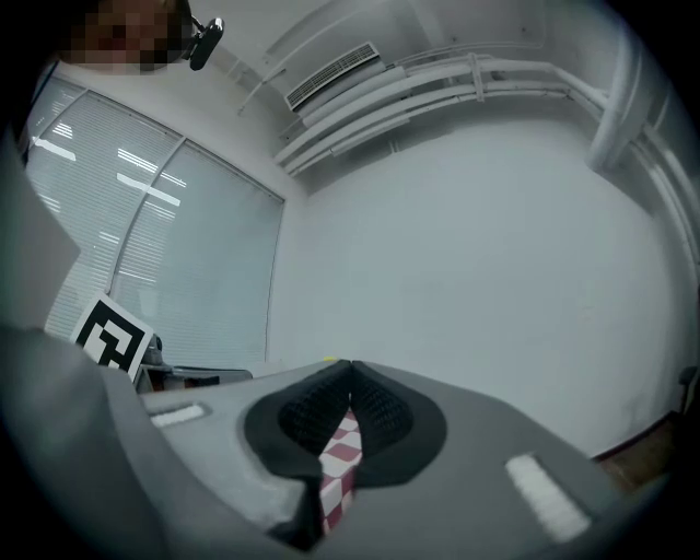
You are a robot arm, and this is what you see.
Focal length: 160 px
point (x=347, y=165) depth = 1636 millimeters
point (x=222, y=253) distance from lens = 1003 millimeters
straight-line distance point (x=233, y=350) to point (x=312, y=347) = 588 millimeters
